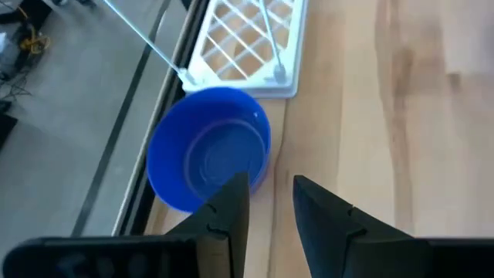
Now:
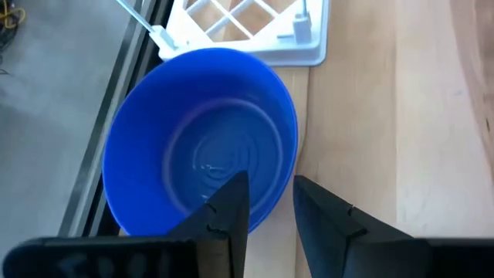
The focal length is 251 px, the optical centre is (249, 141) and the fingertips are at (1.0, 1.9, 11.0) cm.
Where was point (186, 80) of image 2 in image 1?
[203, 107]
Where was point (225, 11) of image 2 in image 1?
[230, 59]
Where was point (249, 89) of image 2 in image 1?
[244, 113]
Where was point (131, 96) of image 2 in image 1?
[165, 119]
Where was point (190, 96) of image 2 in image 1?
[204, 118]
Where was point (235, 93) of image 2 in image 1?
[235, 115]
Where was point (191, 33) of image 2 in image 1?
[205, 74]
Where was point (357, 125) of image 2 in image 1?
[315, 139]
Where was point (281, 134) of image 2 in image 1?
[265, 144]
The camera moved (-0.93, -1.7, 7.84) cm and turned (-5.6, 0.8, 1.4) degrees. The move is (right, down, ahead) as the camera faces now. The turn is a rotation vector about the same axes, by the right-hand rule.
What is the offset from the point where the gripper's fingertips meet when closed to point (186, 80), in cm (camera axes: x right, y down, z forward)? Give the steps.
Same point in image 1: (203, 107)
Lens distortion: small, but the point shifts too little to triangulate reliably
Estimated depth ≈ 16.9 cm
Right of the camera = (x - centre x) · depth / focal length = (186 - 249) · 16.9 / 251 = -4.2 cm
Down from the camera = (y - centre y) · depth / focal length = (80 - 141) · 16.9 / 251 = -4.1 cm
Offset = (right, down, depth) - fingertips = (-4.2, -4.1, 16.9) - (1.0, 1.9, 11.0) = (-5.2, -6.0, 5.9) cm
Would closing now pinch that exact spot? no
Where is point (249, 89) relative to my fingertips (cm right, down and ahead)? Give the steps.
Same point in image 1: (244, 113)
Lens distortion: small
Corrected for the turn = (244, 113) rotated by (5.6, -0.8, -1.4) degrees = (239, 88)
Disparity in x = 239 - 249 = -10 px
Pixels from centre = 239 - 249 = -10 px
Depth = (focal length · move right - pixels from centre · move ahead) / disparity = (251 · (-0.93) - (-10) · 7.84) / (-10) = (-233.43 - (-78.4)) / (-10) = -155.03 / (-10) = 15.5 cm
Right of the camera = (x - centre x) · depth / focal length = (249 - 249) · 15.5 / 251 = 0.0 cm
Down from the camera = (y - centre y) · depth / focal length = (89 - 141) · 15.5 / 251 = -3.2 cm
Offset = (right, down, depth) - fingertips = (0.0, -3.2, 15.5) - (1.0, 1.9, 11.0) = (-1.0, -5.1, 4.5) cm
Would closing now pinch that exact spot? no
